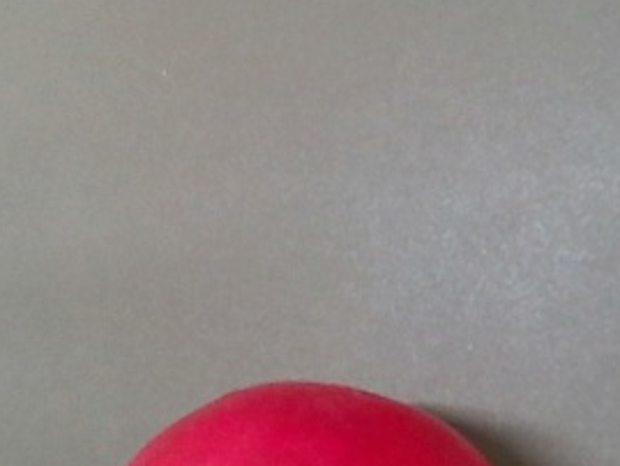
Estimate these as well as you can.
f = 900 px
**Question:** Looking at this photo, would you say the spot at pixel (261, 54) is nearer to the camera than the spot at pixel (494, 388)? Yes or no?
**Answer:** No

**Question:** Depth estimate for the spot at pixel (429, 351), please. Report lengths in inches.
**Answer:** 7.7

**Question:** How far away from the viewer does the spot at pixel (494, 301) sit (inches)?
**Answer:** 7.5

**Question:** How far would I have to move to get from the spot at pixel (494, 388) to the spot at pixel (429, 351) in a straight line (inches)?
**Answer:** 0.7

